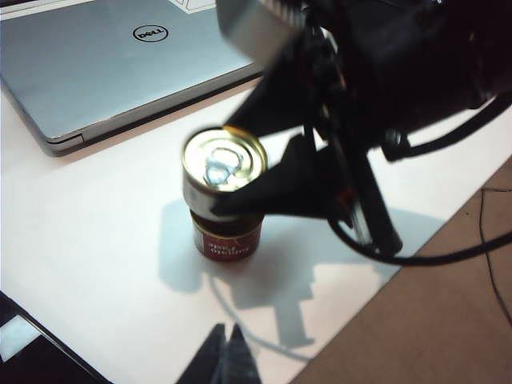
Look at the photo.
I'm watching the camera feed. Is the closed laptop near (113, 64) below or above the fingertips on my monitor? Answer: above
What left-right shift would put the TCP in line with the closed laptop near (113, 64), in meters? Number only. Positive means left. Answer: 0.15
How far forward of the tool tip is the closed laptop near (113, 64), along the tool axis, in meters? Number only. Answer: 0.32
